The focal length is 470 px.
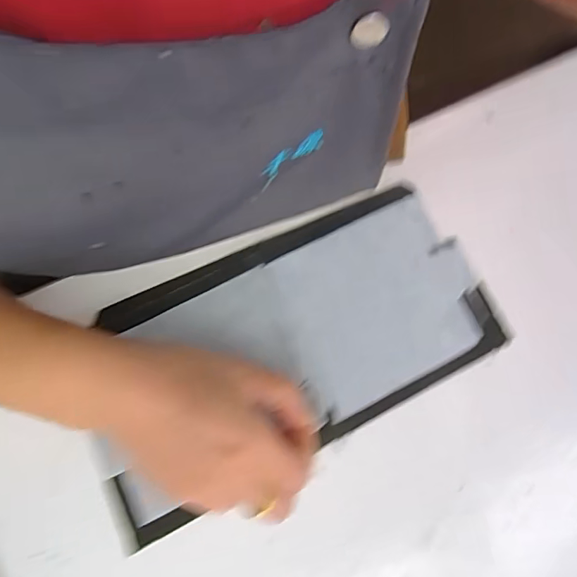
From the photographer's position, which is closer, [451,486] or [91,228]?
[91,228]

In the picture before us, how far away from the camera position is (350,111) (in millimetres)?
224

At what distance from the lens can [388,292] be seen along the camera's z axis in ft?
1.005

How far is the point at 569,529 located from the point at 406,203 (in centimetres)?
22.3

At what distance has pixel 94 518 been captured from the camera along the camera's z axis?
290mm

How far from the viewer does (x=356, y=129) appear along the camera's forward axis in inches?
9.21

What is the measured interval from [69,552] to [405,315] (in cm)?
24.3

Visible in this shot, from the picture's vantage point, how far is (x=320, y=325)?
0.973 ft

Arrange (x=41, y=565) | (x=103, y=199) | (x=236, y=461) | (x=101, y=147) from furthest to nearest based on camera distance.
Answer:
(x=41, y=565), (x=236, y=461), (x=103, y=199), (x=101, y=147)

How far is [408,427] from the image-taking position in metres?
0.294

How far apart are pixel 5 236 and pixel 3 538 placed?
172 mm

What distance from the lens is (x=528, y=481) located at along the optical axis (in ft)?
0.952

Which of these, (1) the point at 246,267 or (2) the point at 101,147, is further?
(1) the point at 246,267

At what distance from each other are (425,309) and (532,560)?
154 mm

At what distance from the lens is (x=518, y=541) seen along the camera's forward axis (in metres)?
0.277

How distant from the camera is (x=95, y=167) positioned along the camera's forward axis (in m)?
0.181

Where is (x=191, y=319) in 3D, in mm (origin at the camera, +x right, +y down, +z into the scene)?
(-60, 19, 297)

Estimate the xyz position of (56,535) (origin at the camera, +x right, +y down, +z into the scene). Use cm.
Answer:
(-13.3, 14.1, 28.0)

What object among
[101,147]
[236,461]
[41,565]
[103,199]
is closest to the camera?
[101,147]

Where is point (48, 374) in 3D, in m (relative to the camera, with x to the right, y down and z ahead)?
(-0.111, 0.040, 0.225)

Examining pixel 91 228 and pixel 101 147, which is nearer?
pixel 101 147

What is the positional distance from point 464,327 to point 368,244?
3.25 inches

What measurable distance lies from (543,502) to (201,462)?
211 mm
